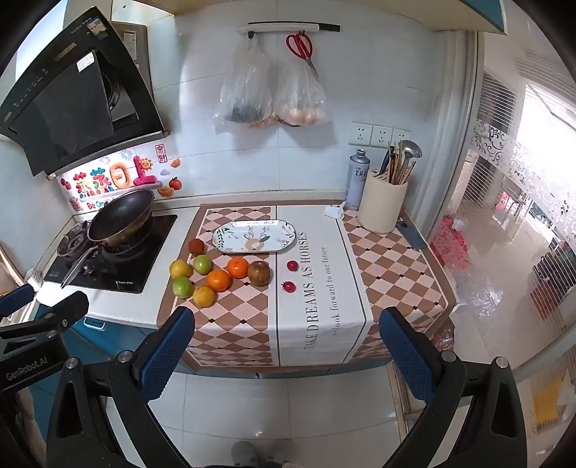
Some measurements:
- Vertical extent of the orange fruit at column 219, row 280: 4.7 cm
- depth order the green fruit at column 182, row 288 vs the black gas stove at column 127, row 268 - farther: The black gas stove
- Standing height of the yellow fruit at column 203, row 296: 5.1 cm
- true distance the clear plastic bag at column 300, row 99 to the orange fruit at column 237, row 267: 54.1 cm
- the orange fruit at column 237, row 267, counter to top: 4.6 cm
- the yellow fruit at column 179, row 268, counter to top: 5.4 cm
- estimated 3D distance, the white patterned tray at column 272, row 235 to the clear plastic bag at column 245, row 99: 46.1 cm
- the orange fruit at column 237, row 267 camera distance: 61.7 cm
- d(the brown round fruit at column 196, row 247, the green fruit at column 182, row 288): 16.0 cm
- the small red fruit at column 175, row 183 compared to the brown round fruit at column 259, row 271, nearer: The brown round fruit
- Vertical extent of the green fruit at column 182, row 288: 4.5 cm
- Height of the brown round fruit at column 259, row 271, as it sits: 5.5 cm
